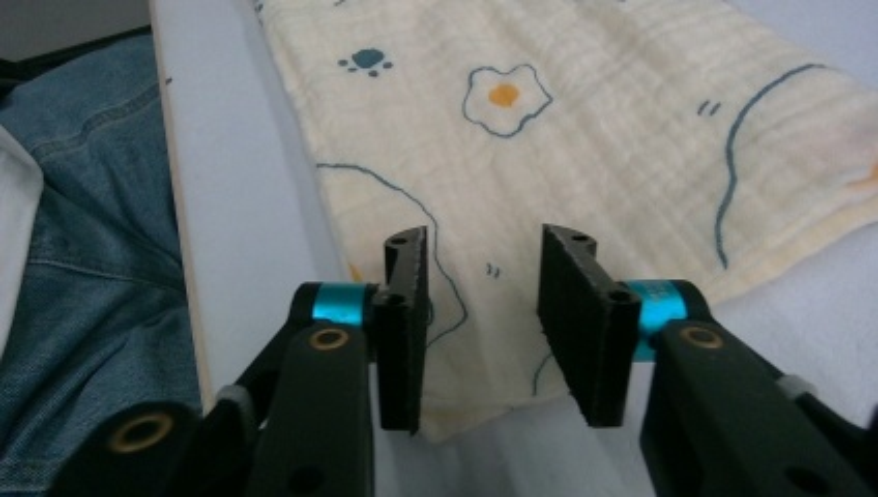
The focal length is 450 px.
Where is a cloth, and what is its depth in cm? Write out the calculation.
Location: (632, 121)
Opposite edges: (336, 226), (801, 50)
Size in the image = √((801 - 336)² + (226 - 50)²) = 497 px
Physical size ≈ 15.6 cm
Depth = focal length · physical size / size in the image = 450 · 15.6 / 497 = 14.1 cm
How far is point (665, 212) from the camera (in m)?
0.12
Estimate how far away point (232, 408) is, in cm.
6.1
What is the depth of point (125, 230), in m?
0.28
